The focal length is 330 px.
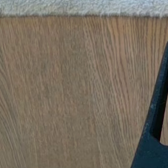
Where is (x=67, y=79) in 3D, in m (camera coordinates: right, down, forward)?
(-0.023, -0.007, 0.527)

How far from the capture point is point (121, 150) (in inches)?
22.35

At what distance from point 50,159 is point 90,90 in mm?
166

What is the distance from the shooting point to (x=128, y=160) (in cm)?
57.3

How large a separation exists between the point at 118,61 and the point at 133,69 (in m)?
0.025

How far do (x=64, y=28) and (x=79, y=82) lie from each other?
8.7 cm

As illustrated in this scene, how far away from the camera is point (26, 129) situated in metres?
0.597

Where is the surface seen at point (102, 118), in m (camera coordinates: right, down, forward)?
(0.031, 0.056, 0.546)

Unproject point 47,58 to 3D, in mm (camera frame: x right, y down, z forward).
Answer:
(-51, -38, 517)

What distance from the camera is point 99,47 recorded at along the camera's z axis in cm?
48.6

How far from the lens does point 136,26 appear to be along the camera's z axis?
1.502 ft

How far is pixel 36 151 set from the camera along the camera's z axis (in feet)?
2.019

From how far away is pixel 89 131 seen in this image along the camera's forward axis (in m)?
0.565

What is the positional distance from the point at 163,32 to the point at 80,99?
0.564 ft

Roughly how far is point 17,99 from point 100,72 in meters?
0.148

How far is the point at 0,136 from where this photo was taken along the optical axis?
61.9cm

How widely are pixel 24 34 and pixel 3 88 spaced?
0.105m

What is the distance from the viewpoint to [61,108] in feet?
1.823
